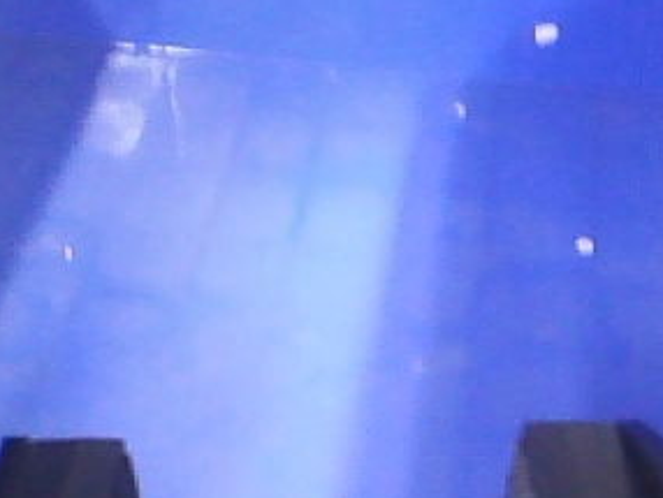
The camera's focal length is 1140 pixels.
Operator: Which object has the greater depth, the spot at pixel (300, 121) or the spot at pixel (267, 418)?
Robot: spot at pixel (300, 121)
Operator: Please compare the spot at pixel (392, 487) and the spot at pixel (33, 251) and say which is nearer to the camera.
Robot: spot at pixel (392, 487)
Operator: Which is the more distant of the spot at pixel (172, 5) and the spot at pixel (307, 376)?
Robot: spot at pixel (172, 5)
